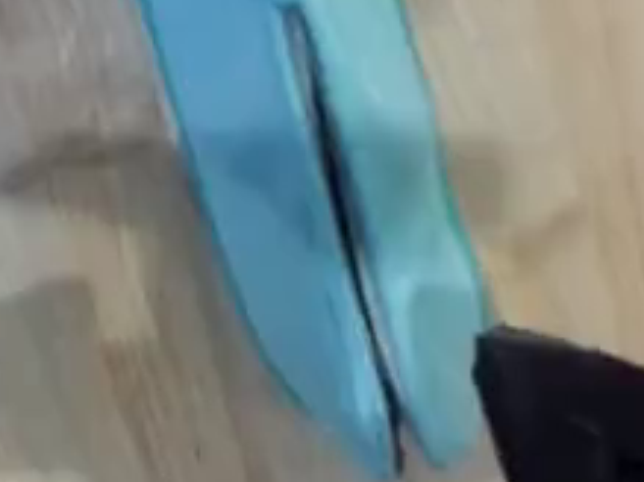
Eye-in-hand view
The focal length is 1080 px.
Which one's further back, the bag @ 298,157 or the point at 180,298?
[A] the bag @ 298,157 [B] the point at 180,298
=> [B] the point at 180,298
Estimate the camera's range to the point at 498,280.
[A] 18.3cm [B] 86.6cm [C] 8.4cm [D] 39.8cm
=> [D] 39.8cm
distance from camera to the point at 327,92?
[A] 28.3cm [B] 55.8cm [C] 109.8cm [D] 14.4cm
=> [A] 28.3cm
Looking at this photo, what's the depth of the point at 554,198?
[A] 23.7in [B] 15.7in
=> [B] 15.7in
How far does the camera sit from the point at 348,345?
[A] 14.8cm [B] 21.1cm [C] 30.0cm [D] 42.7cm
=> [C] 30.0cm
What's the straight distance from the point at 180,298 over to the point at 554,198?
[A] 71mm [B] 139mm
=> [B] 139mm
